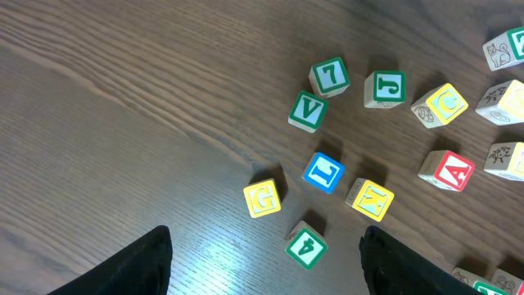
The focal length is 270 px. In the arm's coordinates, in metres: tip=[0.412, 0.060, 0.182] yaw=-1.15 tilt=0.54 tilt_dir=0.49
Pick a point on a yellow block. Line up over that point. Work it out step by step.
Yellow block: pixel (260, 193)
Spot straight below the gripper: (268, 196)
Offset right in the image ≈ -0.008 m
Offset up in the image ≈ 0.002 m
Image right, in the arm's axes = (cos(yaw), sin(yaw)) = (cos(-1.15), sin(-1.15)) = (0.408, -0.913)
Image up, in the arm's axes = (-sin(yaw), cos(yaw)) = (0.913, 0.408)
Move = offset right × image right + offset up × image up = -0.008 × (0.408, -0.913) + 0.002 × (0.913, 0.408) = (-0.001, 0.008) m
New position = tip + move = (0.412, 0.060) + (-0.001, 0.008) = (0.411, 0.068) m
Length of the move = √((-0.001)² + 0.008²) = 0.008 m
Already lined up (within 0.02 m)? 0.008 < 0.02, so yes
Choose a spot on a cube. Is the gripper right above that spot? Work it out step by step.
Cube: pixel (328, 74)
Spot straight below the gripper: (268, 196)
Offset right in the image ≈ 0.056 m
Offset up in the image ≈ 0.118 m
Image right, in the arm's axes = (cos(yaw), sin(yaw)) = (cos(-1.15), sin(-1.15)) = (0.408, -0.913)
Image up, in the arm's axes = (-sin(yaw), cos(yaw)) = (0.913, 0.408)
Move = offset right × image right + offset up × image up = 0.056 × (0.408, -0.913) + 0.118 × (0.913, 0.408) = (0.131, -0.003) m
New position = tip + move = (0.412, 0.060) + (0.131, -0.003) = (0.543, 0.057) m
Length of the move = √(0.131² + (-0.003)²) = 0.131 m
Lined up (within 0.02 m)? 0.131 ≥ 0.02, so no
